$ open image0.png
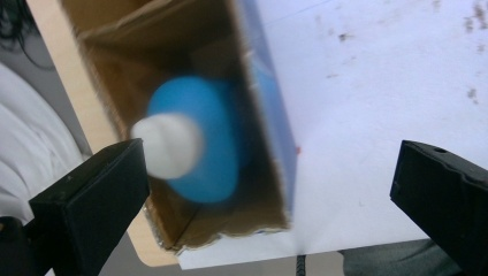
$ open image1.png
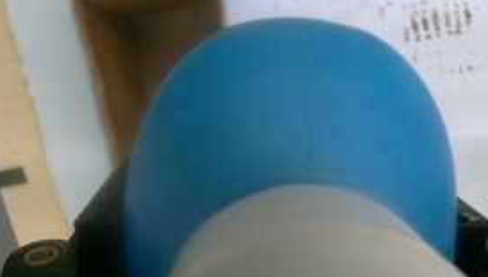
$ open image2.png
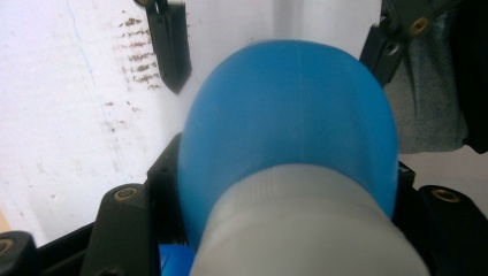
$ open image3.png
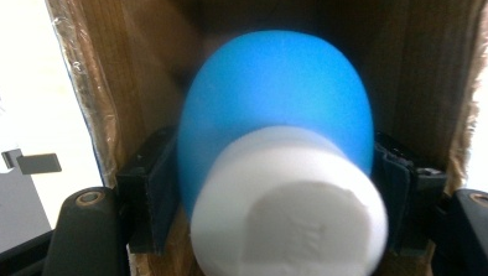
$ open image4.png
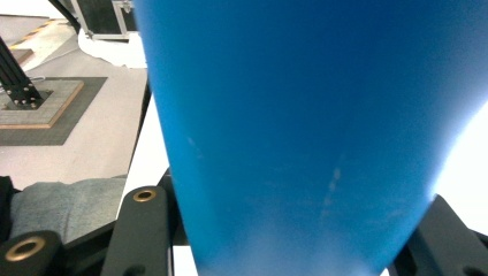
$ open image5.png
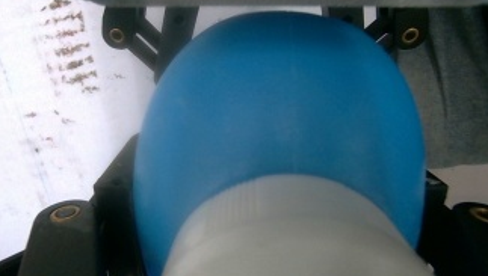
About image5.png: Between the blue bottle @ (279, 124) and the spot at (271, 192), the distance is 2 centimeters.
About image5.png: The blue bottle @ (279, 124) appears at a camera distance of 8 centimeters.
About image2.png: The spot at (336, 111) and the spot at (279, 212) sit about 4 centimeters from each other.
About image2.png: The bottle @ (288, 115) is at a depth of 8 centimeters.
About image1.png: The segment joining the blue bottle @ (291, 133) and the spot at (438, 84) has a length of 42 centimeters.
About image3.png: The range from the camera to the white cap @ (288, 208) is 5 centimeters.
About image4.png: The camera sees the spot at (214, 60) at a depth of 4 centimeters.
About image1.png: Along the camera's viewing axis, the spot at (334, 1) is 42 centimeters out.
